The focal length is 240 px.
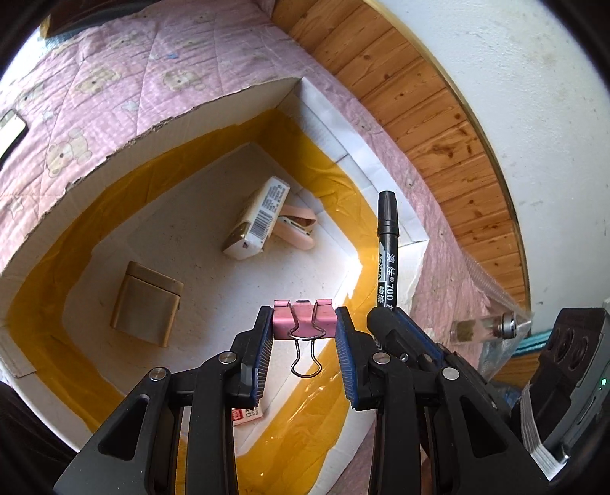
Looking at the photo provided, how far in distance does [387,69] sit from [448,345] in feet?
2.228

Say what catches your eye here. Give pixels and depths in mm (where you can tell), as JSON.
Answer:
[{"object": "white barcoded packet", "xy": [257, 218], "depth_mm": 194}, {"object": "open white cardboard box", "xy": [113, 152], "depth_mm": 76}, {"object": "phone", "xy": [11, 131]}, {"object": "pink stapler", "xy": [295, 228], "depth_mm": 254}, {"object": "pink binder clip", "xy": [303, 319], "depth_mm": 119}, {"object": "marker", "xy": [388, 243], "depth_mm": 147}]

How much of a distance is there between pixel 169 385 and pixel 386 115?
62.6cm

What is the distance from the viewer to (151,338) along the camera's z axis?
0.430 ft

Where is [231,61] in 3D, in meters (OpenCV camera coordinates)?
(-0.118, -0.322, 0.286)

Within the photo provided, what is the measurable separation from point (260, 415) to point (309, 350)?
0.090 metres

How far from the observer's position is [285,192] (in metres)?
0.217

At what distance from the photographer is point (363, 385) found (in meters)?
0.069

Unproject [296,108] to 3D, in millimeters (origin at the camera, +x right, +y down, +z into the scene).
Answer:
(-6, -144, 203)

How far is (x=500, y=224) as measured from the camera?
504 mm

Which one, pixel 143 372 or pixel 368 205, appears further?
pixel 368 205

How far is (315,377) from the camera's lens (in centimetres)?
20.8

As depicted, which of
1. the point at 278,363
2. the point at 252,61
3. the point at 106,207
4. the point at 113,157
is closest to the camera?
the point at 113,157

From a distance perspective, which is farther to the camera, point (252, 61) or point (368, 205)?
point (252, 61)

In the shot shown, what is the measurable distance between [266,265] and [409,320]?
15.6 cm

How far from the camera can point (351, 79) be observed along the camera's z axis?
45.1 cm

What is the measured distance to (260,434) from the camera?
0.183 m

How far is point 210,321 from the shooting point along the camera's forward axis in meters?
0.200
